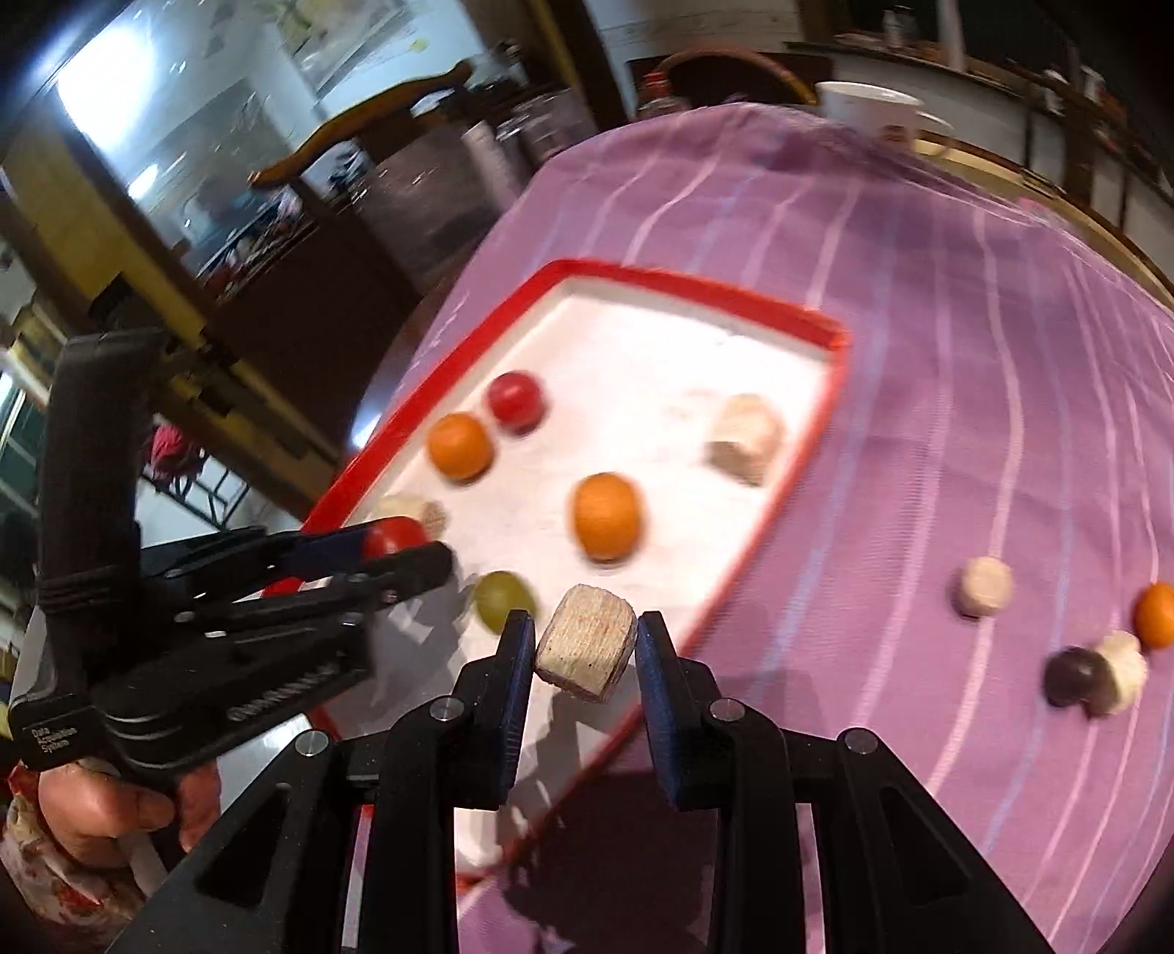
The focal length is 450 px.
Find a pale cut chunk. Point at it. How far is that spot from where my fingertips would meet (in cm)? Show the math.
Where the fingertips would meet: pixel (582, 630), depth ~ 12.9 cm
Pale cut chunk: pixel (587, 649), depth ~ 11.2 cm
Forward = object depth - fingertip depth = 11.2 - 12.9 = -1.7 cm
Right of the fingertips ~ 0.1 cm
Down from the fingertips ~ 0.0 cm
Distance = sqrt(forward**2 + right**2 + down**2) = sqrt((-1.7)**2 + 0.1**2 + 0.0**2) = 1.7 cm
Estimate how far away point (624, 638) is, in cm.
11.3
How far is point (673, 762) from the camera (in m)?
0.068
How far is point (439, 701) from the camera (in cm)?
7.8
